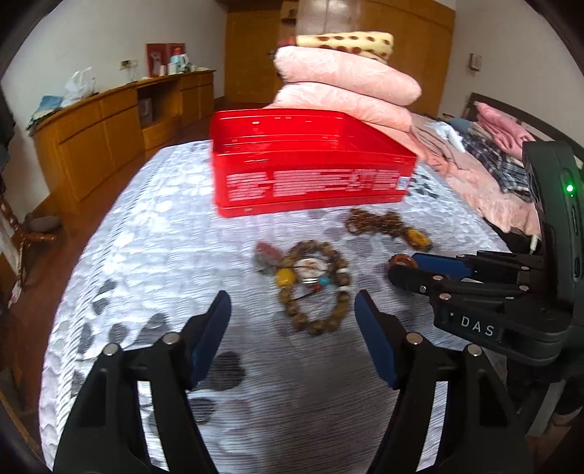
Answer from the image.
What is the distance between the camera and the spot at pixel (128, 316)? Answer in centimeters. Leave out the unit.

12.7

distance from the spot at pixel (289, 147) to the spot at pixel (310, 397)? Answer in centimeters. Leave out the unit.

38.5

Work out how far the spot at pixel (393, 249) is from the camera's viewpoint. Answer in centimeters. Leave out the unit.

21.0

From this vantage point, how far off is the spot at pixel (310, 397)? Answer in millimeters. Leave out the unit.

108

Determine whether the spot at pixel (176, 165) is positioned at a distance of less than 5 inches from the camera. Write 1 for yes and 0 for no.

0

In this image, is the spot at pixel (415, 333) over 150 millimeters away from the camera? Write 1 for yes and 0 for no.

0

